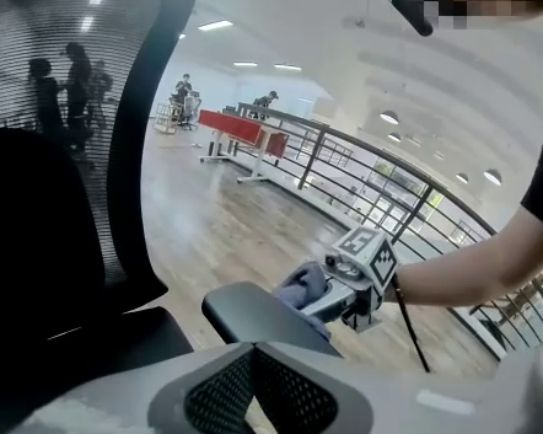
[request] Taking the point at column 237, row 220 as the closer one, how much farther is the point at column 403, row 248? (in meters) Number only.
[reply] 0.54
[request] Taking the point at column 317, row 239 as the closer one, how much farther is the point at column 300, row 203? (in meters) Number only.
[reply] 0.67
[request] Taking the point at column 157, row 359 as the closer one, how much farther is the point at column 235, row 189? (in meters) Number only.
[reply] 1.97
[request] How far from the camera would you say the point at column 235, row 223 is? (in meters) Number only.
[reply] 1.59
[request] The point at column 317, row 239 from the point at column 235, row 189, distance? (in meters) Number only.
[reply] 1.09
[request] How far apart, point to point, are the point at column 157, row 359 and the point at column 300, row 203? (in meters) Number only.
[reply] 2.41
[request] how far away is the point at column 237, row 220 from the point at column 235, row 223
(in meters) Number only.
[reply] 0.05
